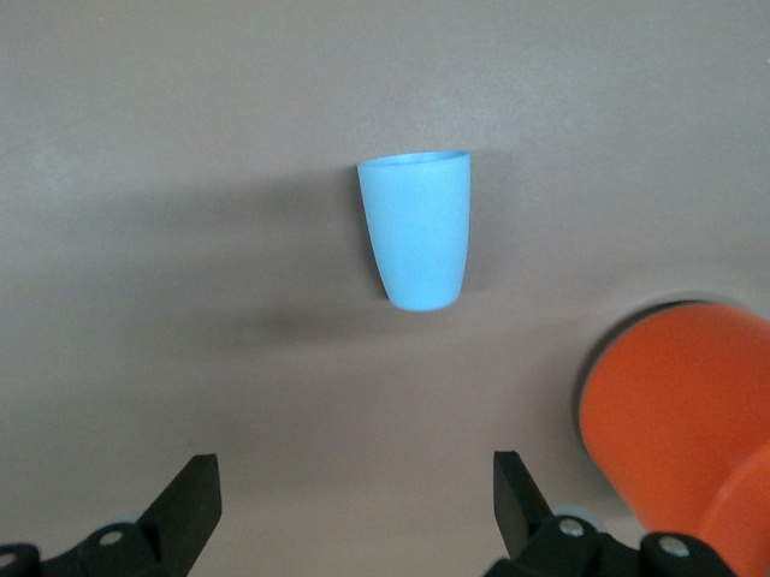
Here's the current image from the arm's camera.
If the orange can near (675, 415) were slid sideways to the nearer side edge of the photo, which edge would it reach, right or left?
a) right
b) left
a) right
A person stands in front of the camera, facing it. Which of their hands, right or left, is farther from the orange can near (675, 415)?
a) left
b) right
b) right
